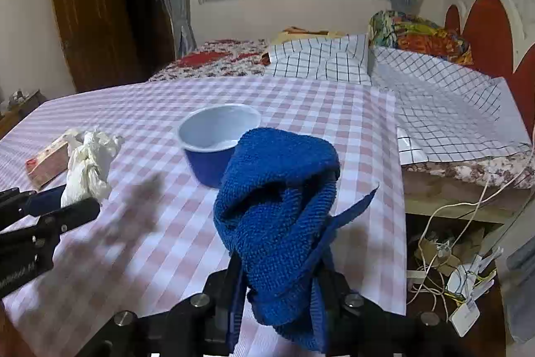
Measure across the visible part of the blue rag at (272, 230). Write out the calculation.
Actual span ≈ 5.5 cm
Opposite edges: (213, 212), (329, 248)
Span in the image = sqrt((329 - 213)^2 + (248 - 212)^2) = 121 px
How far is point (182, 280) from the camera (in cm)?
16.7
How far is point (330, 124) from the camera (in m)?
0.310
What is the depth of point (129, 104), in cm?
43.1
